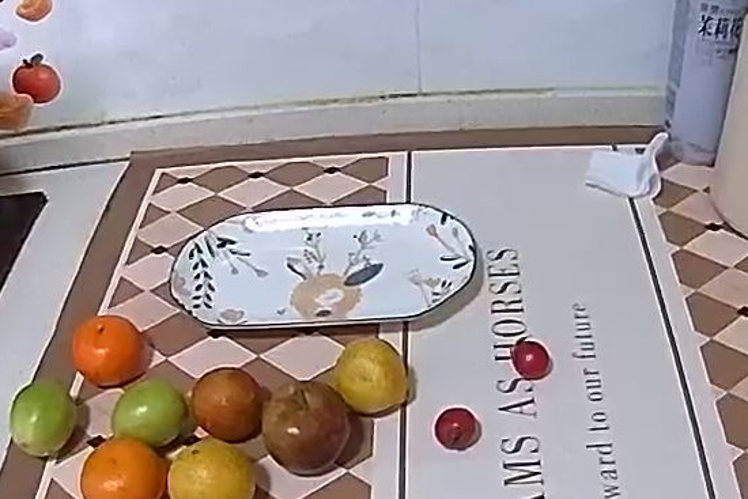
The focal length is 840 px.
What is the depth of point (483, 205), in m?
0.839
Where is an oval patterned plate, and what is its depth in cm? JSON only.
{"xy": [325, 268], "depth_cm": 77.4}
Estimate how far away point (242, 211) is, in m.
0.854
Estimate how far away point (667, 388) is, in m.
0.662
